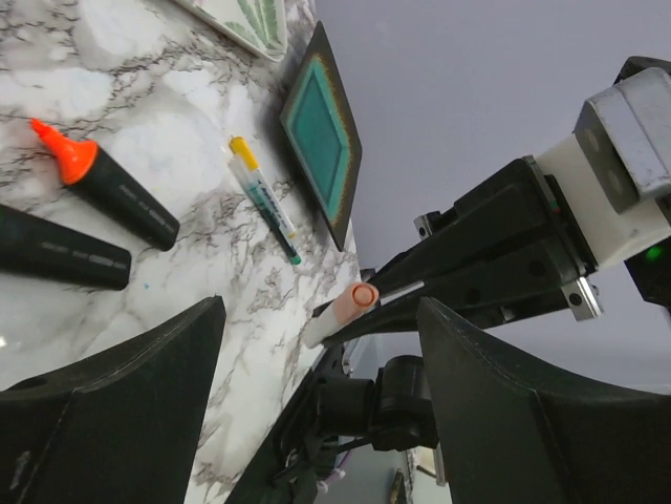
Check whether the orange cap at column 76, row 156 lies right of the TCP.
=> no
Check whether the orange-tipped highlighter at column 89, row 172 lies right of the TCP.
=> no
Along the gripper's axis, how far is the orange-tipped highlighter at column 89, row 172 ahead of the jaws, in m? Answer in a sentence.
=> Projected onto the approach axis, the distance from the fingertips to the orange-tipped highlighter at column 89, row 172 comes to 0.079m.
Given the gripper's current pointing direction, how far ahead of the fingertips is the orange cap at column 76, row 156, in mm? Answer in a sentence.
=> Counting only the direction the gripper points, the orange cap at column 76, row 156 is ahead of the jaw tips by 81mm.
